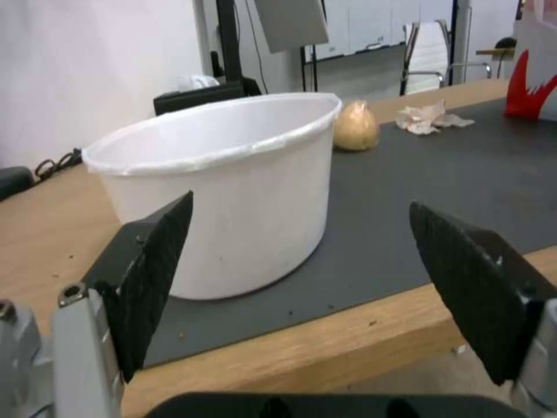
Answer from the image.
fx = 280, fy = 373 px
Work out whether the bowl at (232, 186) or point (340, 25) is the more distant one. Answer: point (340, 25)
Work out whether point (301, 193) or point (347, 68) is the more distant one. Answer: point (347, 68)
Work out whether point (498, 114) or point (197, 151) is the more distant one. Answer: point (498, 114)
